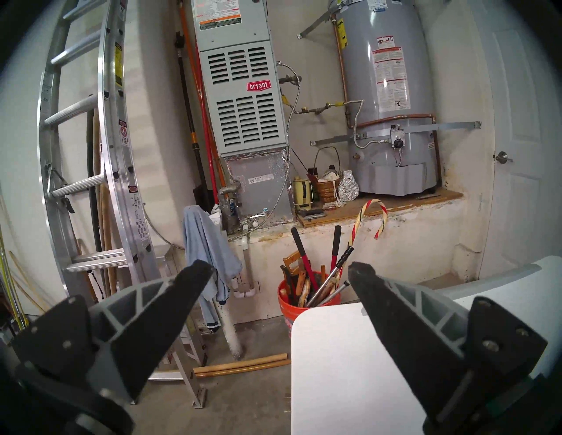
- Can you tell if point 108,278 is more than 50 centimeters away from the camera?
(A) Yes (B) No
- A
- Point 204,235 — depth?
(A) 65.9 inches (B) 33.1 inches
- B
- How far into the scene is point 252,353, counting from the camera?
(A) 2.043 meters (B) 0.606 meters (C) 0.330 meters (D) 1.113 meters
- D
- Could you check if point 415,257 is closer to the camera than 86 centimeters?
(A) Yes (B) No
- B
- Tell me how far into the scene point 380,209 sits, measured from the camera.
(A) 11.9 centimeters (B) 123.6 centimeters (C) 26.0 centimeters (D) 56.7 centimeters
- B
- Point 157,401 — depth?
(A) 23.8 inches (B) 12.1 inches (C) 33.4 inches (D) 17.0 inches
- C
